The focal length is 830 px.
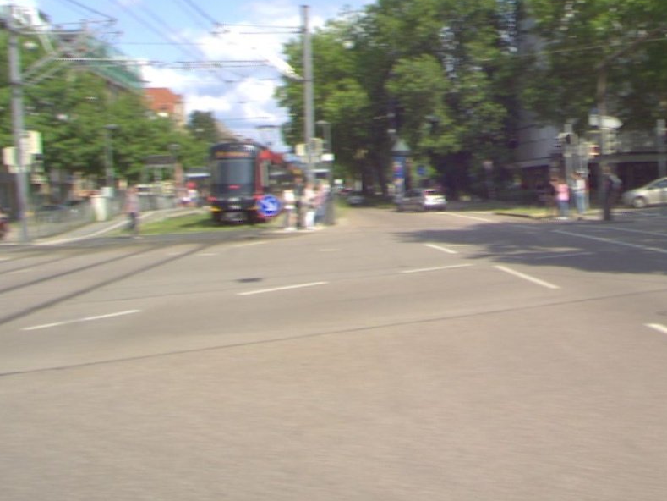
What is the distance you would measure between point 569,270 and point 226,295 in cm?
550

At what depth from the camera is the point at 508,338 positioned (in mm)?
7928

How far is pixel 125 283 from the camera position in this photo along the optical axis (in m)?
14.7

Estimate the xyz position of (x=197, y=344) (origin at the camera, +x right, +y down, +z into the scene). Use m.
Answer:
(-1.27, 0.87, 8.54)

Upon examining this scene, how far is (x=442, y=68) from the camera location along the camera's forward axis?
7408 cm

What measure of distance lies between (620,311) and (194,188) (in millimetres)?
56338

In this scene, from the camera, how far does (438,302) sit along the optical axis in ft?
34.6

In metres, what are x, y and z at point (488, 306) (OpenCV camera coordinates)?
(1.90, 0.67, 10.02)

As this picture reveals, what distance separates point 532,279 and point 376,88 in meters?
64.1

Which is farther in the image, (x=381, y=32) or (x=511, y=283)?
(x=381, y=32)

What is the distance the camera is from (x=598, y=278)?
12.3 meters

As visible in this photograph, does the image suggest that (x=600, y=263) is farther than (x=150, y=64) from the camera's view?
No

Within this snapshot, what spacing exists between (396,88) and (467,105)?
9077 millimetres

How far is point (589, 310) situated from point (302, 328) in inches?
130

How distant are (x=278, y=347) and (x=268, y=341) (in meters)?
0.40

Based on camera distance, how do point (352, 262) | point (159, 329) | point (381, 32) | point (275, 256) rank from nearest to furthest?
point (159, 329)
point (352, 262)
point (275, 256)
point (381, 32)

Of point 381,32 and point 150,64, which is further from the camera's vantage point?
point 381,32

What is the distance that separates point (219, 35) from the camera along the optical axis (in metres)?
31.7

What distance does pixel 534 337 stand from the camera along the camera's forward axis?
26.2 feet

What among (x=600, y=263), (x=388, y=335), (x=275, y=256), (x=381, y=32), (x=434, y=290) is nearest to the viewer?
(x=388, y=335)

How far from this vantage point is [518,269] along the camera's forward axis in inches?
537

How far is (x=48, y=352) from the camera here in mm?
8569

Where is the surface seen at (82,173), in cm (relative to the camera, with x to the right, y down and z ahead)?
(-2295, -706, 8334)
